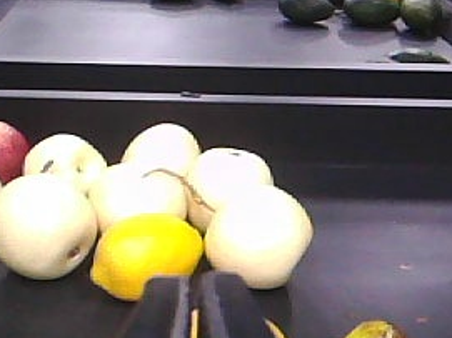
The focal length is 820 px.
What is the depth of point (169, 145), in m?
0.75
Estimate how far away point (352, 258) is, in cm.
69.3
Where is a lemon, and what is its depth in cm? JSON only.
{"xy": [154, 243], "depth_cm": 60.8}
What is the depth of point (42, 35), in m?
1.28
